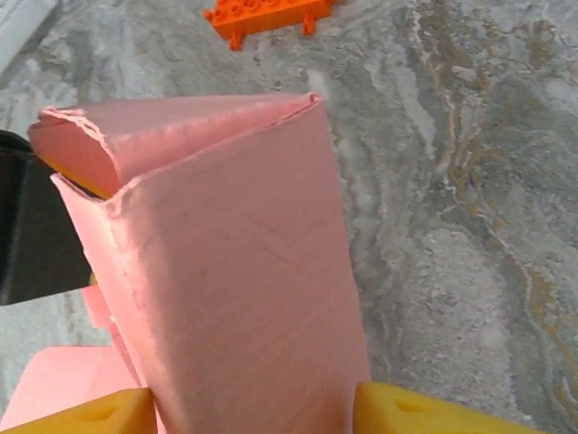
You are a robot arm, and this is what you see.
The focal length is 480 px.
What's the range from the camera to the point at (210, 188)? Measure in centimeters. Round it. 7
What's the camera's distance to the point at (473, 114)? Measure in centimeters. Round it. 29
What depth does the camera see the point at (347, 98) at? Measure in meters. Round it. 0.33
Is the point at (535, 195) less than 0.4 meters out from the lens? Yes
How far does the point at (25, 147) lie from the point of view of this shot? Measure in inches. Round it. 8
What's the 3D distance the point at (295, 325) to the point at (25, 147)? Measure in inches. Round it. 6
